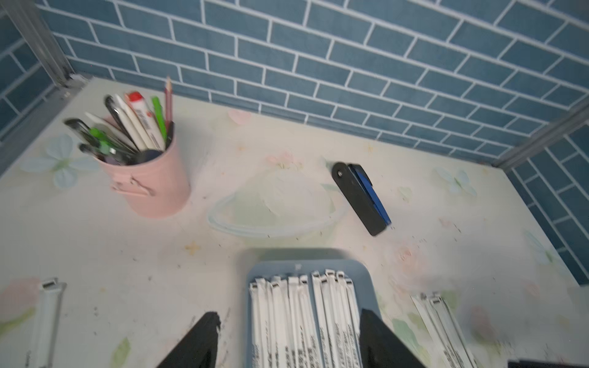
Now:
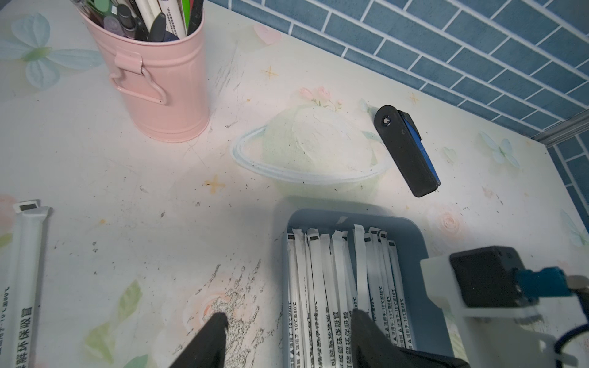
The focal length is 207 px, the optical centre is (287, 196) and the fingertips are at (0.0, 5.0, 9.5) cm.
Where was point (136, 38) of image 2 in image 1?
[126, 164]
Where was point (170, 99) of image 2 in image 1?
[154, 192]
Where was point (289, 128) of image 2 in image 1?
[256, 191]
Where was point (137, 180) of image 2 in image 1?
[131, 253]
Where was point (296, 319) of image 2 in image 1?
[258, 359]
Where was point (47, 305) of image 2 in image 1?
[57, 363]
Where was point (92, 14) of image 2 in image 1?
[99, 155]
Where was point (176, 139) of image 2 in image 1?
[163, 215]
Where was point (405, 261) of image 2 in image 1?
[360, 297]
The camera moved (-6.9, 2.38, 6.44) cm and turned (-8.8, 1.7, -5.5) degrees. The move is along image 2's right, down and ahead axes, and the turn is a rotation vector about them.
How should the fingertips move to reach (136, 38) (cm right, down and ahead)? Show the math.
In image 1: (126, 164)
Lens distortion: small, but non-square pixels can throw off triangulation
Estimated depth ~ 15.3 cm
Right of the camera ~ -11.2 cm
Down from the camera ~ -11.0 cm
From the fingertips = (right, down, depth) - fingertips = (-11.2, -11.0, 15.3) - (0.0, 5.0, 9.5) = (-11.2, -16.0, 5.8) cm
Is that point where the fingertips would close? no
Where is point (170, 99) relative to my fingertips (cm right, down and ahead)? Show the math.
In image 1: (154, 192)
Lens distortion: small, but non-square pixels can throw off triangulation
Estimated depth ~ 20.3 cm
Right of the camera ~ -11.5 cm
Down from the camera ~ -8.9 cm
From the fingertips = (right, down, depth) - fingertips = (-11.5, -8.9, 20.3) - (0.0, 5.0, 9.5) = (-11.5, -13.9, 10.8) cm
Is that point where the fingertips would close? no
